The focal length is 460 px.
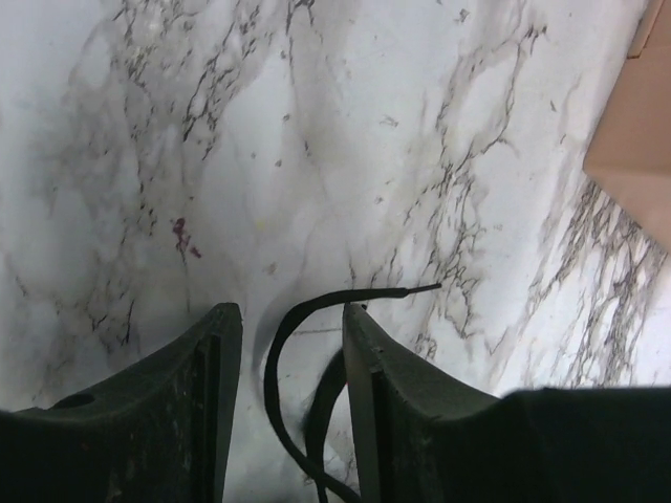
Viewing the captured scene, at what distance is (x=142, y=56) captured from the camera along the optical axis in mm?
120

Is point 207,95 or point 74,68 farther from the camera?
point 207,95

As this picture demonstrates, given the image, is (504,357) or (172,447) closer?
(172,447)

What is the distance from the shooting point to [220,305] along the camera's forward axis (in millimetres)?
139

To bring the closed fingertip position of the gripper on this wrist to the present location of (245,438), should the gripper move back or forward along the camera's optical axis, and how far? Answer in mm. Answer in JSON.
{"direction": "forward", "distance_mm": 19}

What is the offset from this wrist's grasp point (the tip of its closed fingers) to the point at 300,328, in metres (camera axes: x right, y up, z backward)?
(0.002, -0.009, -0.023)

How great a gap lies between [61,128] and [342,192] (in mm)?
92

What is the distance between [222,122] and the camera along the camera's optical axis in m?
0.137

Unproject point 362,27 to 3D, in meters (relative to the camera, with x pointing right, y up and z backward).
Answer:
(0.009, 0.077, -0.158)

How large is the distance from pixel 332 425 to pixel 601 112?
0.708 feet

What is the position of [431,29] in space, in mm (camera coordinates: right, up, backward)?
(36, 84, -175)

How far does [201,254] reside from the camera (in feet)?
0.467

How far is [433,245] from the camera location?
20.2cm

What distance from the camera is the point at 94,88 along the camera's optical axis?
11.5 centimetres

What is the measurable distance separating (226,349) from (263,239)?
47 millimetres

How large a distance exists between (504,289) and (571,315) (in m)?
0.077

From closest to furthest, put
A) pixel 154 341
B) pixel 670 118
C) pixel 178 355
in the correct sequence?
1. pixel 178 355
2. pixel 154 341
3. pixel 670 118

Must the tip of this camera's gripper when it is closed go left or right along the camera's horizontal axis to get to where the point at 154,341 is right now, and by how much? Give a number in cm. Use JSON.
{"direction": "left", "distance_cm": 4.2}

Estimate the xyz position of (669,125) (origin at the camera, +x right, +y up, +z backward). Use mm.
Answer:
(161, 61, -229)

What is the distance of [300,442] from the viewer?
0.184 m

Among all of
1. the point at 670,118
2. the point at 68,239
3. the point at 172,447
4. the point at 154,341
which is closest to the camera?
the point at 172,447

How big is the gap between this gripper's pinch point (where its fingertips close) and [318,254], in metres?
0.029

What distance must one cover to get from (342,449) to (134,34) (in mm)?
175

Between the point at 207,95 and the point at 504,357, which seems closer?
the point at 207,95

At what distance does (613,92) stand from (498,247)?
0.112m

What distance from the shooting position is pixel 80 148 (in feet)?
0.382

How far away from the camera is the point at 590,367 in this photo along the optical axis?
31.8 cm
